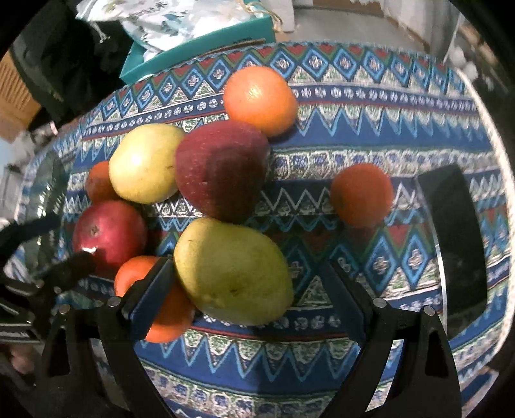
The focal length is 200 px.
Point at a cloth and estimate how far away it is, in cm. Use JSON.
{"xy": [397, 111], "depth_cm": 14.4}
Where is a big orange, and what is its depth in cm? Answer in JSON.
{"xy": [258, 97], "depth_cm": 12.5}
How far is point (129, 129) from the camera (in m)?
0.206
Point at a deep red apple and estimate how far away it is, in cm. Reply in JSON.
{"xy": [222, 159], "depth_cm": 10.3}
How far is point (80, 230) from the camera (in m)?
0.117
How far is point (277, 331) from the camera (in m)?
0.126
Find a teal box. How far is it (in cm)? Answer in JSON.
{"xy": [201, 42], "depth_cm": 27.9}
